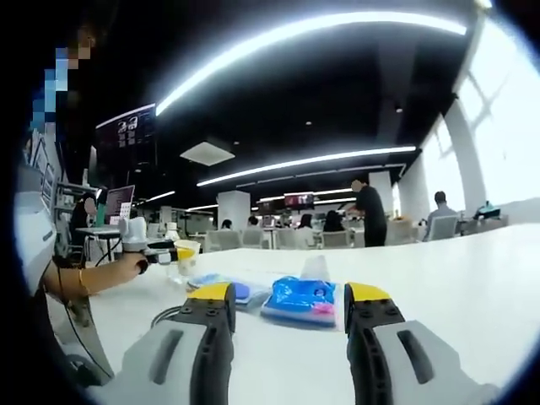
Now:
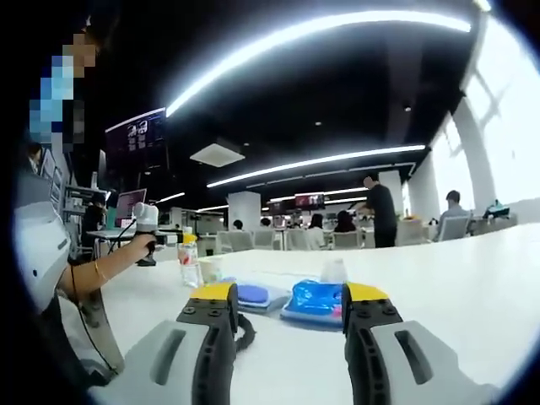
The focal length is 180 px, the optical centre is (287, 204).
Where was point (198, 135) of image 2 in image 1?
[189, 133]
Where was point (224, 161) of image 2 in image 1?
[214, 160]
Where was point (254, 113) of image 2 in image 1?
[245, 112]
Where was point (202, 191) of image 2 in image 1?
[191, 190]
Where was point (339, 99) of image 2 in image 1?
[331, 99]
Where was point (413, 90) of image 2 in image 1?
[406, 92]
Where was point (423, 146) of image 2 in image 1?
[414, 147]
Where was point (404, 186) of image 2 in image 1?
[394, 186]
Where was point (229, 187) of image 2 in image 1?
[218, 186]
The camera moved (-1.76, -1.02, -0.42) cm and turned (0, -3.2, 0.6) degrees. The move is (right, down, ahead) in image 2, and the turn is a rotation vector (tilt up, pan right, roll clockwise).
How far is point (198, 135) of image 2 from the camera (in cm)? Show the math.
Match in image 1: (189, 133)
Lens distortion: too large to triangulate
Depth by eye ≈ 320.0 cm
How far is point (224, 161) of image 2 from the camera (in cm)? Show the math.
Match in image 1: (214, 160)
Lens distortion: too large to triangulate
Depth by eye ≈ 393.6 cm
